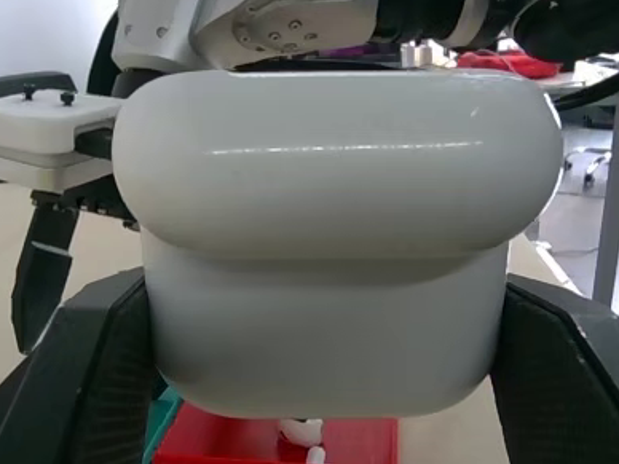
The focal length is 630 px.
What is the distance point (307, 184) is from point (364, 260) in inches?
0.54

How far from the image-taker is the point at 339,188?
7.3 centimetres

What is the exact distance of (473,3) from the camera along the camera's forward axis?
273 mm

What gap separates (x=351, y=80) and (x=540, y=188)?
0.086 ft

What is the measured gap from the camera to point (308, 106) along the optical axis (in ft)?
0.249

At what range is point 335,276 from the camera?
0.266 ft

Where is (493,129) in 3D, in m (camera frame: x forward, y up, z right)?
(0.075, 0.012, 0.022)

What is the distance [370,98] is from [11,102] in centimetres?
18.4

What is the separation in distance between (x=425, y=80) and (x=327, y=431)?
0.192 meters

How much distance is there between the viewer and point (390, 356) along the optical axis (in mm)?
85

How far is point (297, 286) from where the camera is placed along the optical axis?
8.1cm

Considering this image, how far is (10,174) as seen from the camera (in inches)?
8.60

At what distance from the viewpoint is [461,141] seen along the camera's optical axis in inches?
2.91

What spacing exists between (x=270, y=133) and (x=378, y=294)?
0.082 ft

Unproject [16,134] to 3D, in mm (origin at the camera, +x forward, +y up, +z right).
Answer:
(203, 32, -97)

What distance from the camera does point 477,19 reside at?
277 millimetres

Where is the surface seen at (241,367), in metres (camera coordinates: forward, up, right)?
(0.085, -0.019, -0.009)

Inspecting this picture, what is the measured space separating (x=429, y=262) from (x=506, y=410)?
0.026 metres
